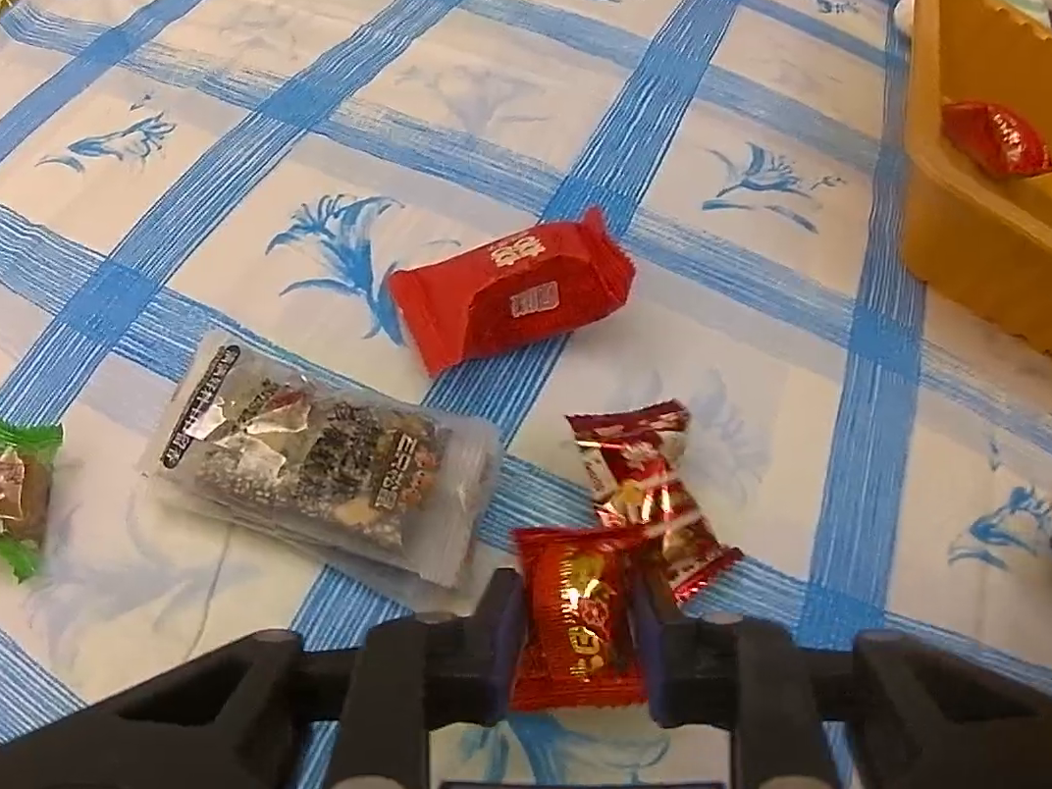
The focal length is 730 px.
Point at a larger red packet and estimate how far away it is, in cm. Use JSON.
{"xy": [516, 290], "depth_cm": 19.5}
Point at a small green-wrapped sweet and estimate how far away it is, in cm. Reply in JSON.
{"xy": [9, 495], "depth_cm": 14.4}
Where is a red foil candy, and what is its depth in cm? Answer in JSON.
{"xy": [577, 622], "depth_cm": 14.7}
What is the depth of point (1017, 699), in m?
0.070
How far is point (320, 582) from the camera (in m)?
0.167
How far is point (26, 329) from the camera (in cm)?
18.2
